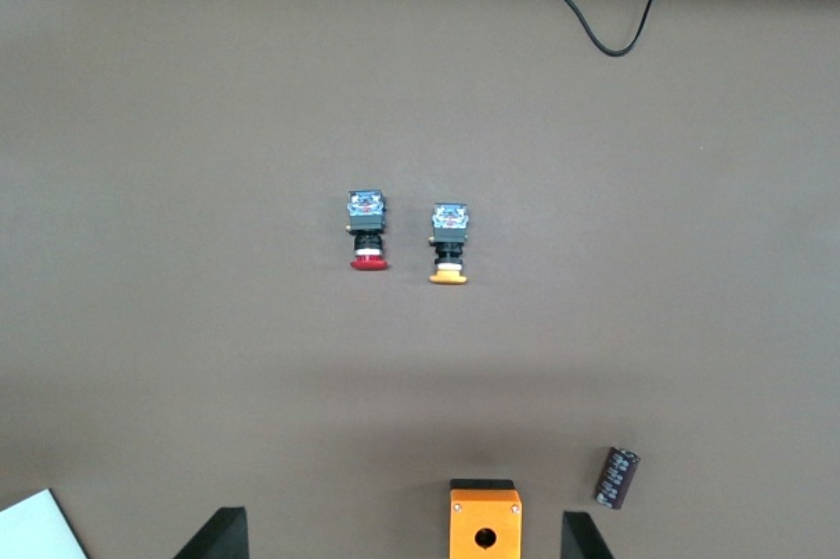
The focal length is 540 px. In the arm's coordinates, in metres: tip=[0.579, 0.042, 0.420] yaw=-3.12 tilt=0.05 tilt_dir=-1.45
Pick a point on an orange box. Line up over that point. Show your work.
Orange box: at (485, 527)
Going straight down, the gripper lands at: (433, 360)
Offset right in the picture ≈ 0.050 m
Offset up in the picture ≈ -0.165 m
Picture right, in the arm's axes = (cos(yaw), sin(yaw)) = (cos(-3.12), sin(-3.12)) = (-1.000, -0.022)
Picture up, in the arm's axes = (-sin(yaw), cos(yaw)) = (0.022, -1.000)
Move = offset right × picture right + offset up × picture up = 0.050 × (-1.000, -0.022) + (-0.165) × (0.022, -1.000) = (-0.054, 0.164) m
New position = tip + move = (0.579, 0.042) + (-0.054, 0.164) = (0.525, 0.206) m
Length of the move = √((-0.054)² + 0.164²) = 0.173 m
Lined up to begin with (within 0.02 m)? 0.173 ≥ 0.02, so no
